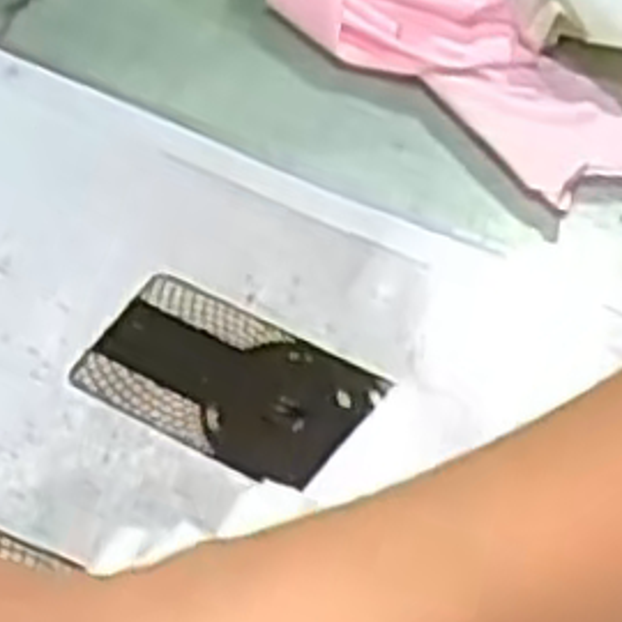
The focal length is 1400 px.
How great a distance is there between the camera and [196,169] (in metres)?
0.435

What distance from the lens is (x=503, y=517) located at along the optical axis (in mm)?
261

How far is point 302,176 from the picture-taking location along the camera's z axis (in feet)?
1.453

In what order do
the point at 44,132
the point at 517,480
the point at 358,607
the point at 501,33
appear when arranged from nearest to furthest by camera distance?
the point at 358,607 < the point at 517,480 < the point at 44,132 < the point at 501,33

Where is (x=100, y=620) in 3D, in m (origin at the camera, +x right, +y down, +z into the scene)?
(-0.037, 0.054, 0.246)

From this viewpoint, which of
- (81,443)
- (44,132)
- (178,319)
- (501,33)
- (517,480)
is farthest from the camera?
(501,33)

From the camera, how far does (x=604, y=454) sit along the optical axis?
0.277m

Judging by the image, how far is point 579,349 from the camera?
410 mm

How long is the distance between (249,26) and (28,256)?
0.141 meters

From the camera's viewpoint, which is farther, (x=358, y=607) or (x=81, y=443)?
(x=81, y=443)

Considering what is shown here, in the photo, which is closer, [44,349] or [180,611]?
[180,611]

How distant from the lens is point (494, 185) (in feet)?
1.475

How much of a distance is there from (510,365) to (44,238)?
138 millimetres

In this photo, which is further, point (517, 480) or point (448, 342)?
point (448, 342)

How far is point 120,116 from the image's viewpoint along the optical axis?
1.470 ft

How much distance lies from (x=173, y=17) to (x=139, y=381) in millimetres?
173

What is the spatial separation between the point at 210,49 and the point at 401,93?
69 millimetres

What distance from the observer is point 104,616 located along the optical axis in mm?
246

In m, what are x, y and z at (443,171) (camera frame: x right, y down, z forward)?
(0.043, -0.045, 0.454)

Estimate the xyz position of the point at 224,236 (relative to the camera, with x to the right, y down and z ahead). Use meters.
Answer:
(-0.026, -0.022, 0.418)

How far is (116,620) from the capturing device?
24.4 cm

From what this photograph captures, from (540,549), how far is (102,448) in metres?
0.139

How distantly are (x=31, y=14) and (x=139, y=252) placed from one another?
126 mm
